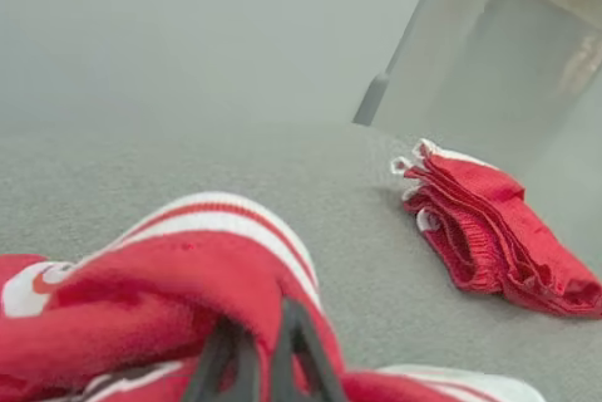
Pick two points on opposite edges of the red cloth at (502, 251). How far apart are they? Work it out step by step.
True size ~ 16.4 cm
Opposite edges: (417, 147), (552, 313)
Size in the image = sqrt((552 - 417)**2 + (313 - 147)**2) = 214 px
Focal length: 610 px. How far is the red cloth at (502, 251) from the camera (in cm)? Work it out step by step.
Distance from the camera = focal length * true size / size in the image = 610 * 16.4 / 214 = 46.7 cm
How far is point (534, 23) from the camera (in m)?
3.280
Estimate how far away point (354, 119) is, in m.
1.192
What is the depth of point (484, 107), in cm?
215.0
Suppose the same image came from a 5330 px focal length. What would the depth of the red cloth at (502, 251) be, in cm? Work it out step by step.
Distance from the camera = focal length * true size / size in the image = 5330 * 16.4 / 214 = 408.5 cm
